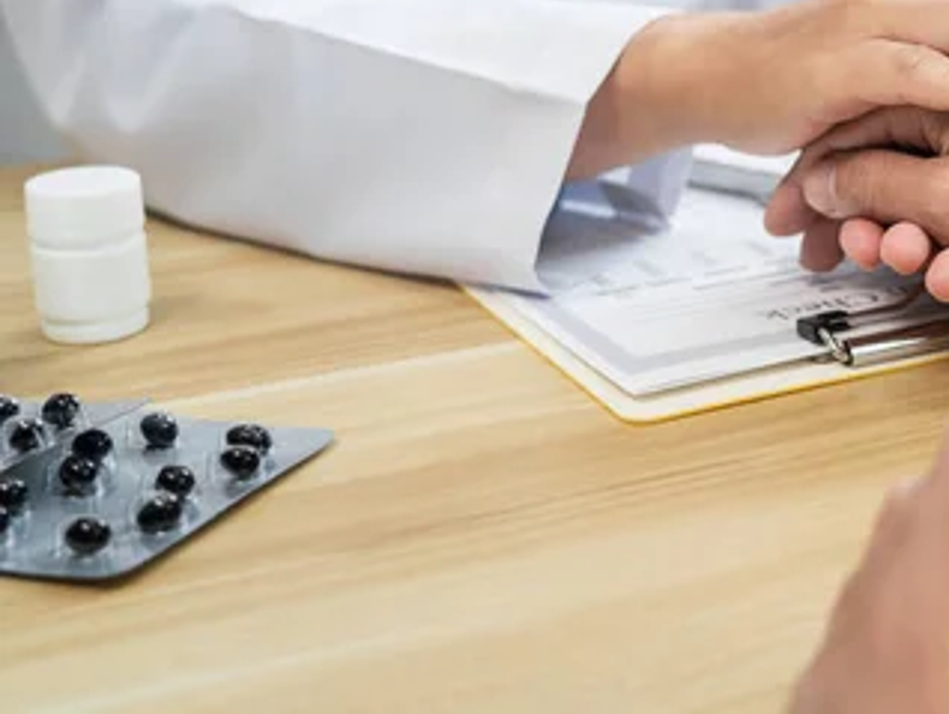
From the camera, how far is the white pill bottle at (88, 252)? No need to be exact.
109 cm or so.

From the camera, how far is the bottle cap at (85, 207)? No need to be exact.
110 cm or so.

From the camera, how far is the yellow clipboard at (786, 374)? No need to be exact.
105 cm or so.

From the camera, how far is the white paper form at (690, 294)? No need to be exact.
113 cm or so.

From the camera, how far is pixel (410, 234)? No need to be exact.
117 cm or so.

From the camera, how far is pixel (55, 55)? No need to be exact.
131 cm or so.

